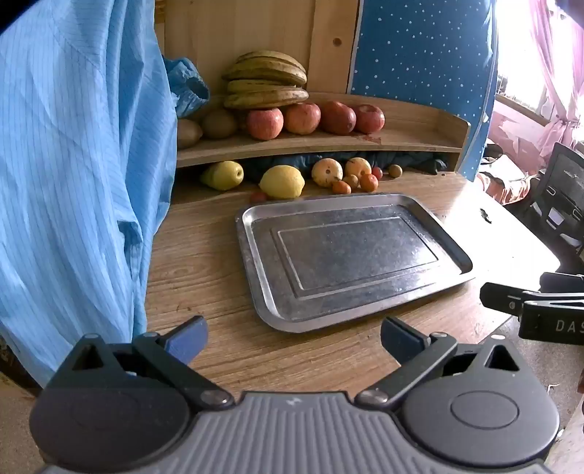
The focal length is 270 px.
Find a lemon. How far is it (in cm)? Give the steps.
Location: (281, 181)
Edges: (259, 182), (304, 182)
Span in the image = 304 - 259 = 45 px
Actual span ≈ 6.6 cm
Depth = focal length × actual span / span in the image = 270 × 6.6 / 45 = 39.6 cm
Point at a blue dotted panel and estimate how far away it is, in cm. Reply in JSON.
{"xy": [419, 47], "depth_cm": 43.2}
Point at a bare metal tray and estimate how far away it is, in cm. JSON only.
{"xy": [255, 262], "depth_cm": 29.5}
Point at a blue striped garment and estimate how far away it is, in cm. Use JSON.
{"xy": [73, 182], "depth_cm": 14.0}
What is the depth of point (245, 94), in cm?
36.9
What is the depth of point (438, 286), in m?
0.283
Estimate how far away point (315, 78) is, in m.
0.449
